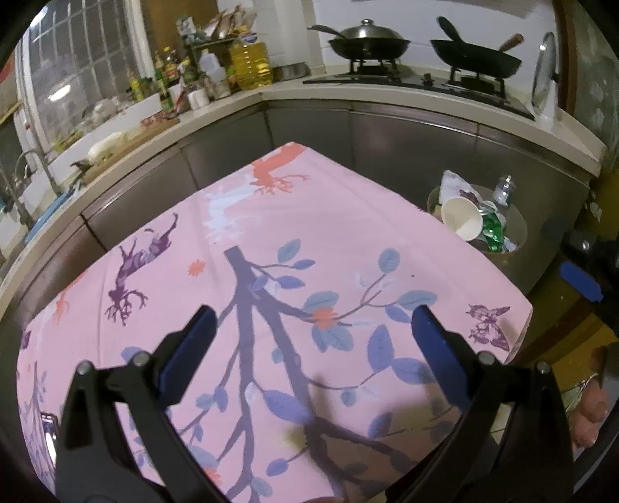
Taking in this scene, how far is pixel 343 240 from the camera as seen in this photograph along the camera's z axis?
1.057 feet

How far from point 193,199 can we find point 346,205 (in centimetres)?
32.5

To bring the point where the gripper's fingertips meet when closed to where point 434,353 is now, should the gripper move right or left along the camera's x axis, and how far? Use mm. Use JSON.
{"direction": "right", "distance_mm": 52}

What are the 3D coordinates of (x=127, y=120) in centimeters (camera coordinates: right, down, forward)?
(-85.4, -57.6, 73.5)

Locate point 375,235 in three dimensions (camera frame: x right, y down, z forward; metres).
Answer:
(0.086, -0.013, 0.320)

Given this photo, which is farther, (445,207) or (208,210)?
(208,210)

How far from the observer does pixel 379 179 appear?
0.726 m

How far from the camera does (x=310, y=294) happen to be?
0.897 ft

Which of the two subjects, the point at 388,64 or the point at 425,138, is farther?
the point at 388,64

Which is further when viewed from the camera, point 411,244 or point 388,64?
point 388,64

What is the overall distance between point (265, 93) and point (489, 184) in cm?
80.2

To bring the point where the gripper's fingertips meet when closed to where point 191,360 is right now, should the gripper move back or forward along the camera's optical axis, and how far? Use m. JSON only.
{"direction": "back", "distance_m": 0.049}

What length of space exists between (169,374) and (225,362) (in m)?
0.186

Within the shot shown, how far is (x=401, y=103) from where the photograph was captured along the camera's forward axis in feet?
1.665

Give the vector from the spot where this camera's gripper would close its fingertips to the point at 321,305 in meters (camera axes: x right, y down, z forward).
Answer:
(0.010, 0.033, 0.131)

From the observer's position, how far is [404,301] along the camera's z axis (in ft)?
0.824

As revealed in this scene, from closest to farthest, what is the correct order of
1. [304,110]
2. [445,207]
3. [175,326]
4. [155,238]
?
[175,326]
[445,207]
[155,238]
[304,110]

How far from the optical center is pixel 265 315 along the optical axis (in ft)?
0.854

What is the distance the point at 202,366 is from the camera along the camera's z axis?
223 millimetres

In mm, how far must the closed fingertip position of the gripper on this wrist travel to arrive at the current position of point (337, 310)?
133

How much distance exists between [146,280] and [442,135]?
718 millimetres

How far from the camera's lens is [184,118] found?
27.19 inches

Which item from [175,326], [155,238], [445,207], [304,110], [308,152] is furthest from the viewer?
[304,110]

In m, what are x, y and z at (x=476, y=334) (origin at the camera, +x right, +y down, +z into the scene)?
(0.184, 0.100, 0.208)

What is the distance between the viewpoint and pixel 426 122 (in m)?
0.509

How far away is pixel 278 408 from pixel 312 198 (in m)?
0.315

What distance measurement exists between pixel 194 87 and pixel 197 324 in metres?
1.132
